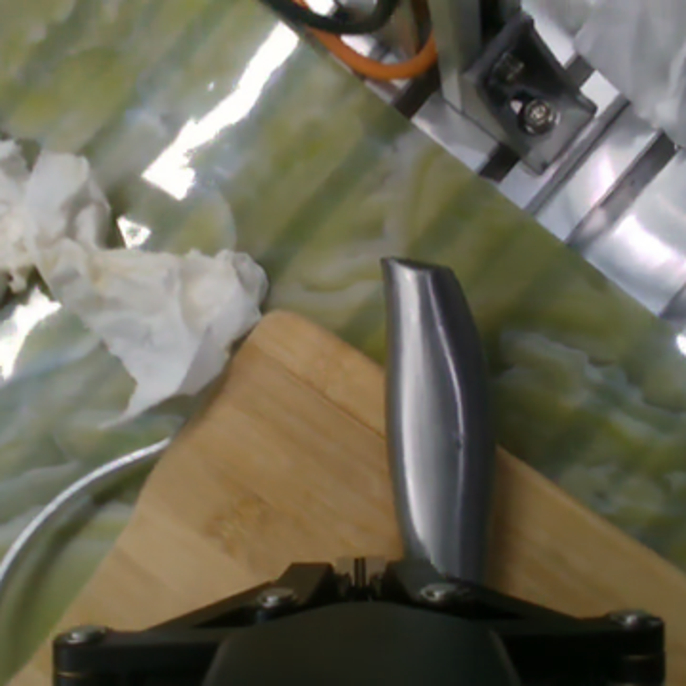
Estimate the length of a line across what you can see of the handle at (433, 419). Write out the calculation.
Real size ≈ 3.1 cm
Edges: (387, 421), (490, 418)
Apparent size = √((490 − 387)² + (421 − 418)²) = 103 px
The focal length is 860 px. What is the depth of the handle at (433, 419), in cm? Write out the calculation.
Depth = focal length × real size / apparent size = 860 × 3.1 / 103 = 25.9 cm
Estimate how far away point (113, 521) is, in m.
0.301
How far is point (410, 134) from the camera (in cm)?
30.6
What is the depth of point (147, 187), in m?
0.316
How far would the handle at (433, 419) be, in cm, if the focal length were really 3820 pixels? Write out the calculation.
Depth = focal length × real size / apparent size = 3820 × 3.1 / 103 = 115.0 cm
